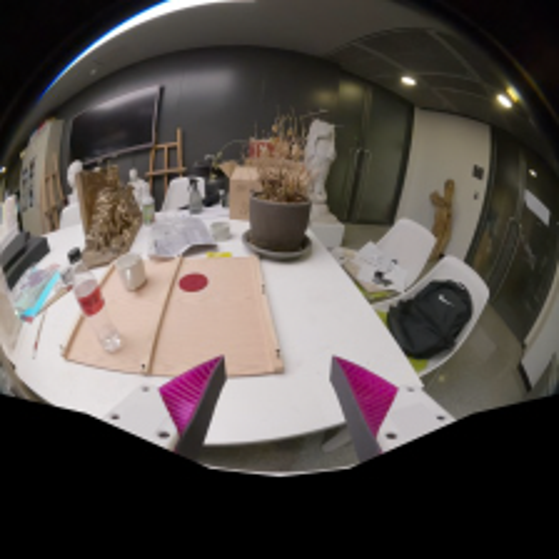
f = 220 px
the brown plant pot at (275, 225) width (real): 19.1 cm.
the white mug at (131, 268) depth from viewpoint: 50.0 cm.
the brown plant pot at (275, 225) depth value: 70.9 cm.
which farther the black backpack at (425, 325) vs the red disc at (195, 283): The black backpack.
